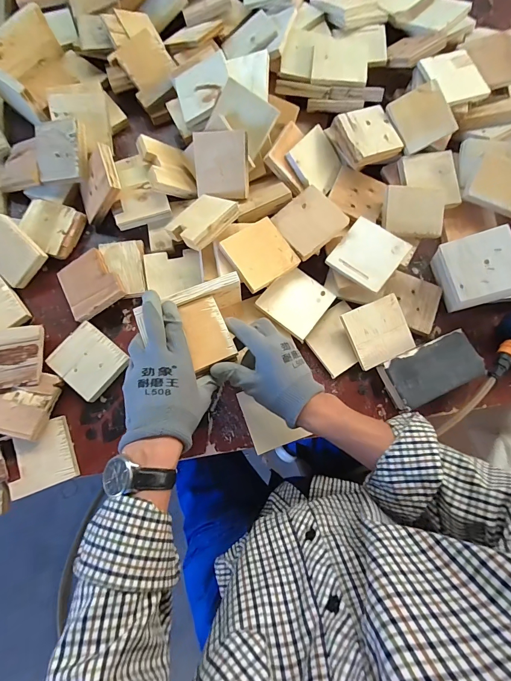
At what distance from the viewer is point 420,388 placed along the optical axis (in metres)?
0.477

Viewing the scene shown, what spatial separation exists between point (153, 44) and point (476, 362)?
2.367 ft

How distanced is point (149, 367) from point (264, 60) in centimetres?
49.4

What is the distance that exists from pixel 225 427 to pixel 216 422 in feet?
0.046

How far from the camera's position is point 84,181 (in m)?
0.529

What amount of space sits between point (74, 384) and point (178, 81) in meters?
0.507

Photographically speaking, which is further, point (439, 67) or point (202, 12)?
point (202, 12)

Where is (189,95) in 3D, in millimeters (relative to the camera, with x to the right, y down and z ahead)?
(-105, -391, 538)

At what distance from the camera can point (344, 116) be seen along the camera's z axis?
53.1 centimetres

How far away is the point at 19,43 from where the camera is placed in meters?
0.560

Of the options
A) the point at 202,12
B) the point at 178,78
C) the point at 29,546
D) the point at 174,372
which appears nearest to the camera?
the point at 174,372

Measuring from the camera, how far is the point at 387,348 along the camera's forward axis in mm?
504

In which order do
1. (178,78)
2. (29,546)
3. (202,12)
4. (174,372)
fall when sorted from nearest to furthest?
(174,372) → (178,78) → (202,12) → (29,546)

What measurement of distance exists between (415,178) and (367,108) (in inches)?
5.47

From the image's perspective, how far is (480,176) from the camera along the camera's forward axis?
21.19 inches

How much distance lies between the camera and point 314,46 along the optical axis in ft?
1.852

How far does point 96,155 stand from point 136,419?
41.3cm

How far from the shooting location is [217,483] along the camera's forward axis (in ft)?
1.878

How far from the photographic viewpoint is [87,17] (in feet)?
1.986

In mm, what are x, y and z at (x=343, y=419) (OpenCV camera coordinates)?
(102, 91, 388)

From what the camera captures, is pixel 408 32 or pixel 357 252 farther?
pixel 408 32

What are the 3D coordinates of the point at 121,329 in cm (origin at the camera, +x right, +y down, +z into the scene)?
(-20.6, -1.6, 52.0)

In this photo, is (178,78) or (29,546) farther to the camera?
(29,546)
